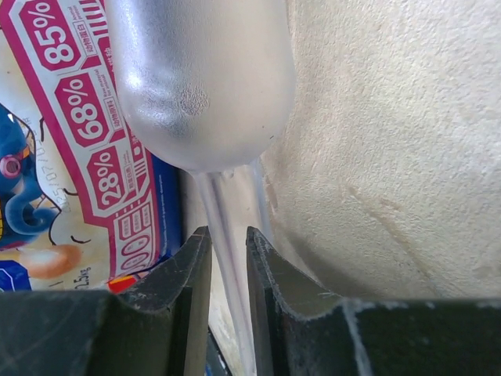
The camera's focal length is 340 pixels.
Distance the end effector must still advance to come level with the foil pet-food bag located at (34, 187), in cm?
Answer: 5.8 centimeters
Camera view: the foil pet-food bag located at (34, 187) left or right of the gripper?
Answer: left
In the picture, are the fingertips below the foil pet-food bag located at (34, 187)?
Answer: yes
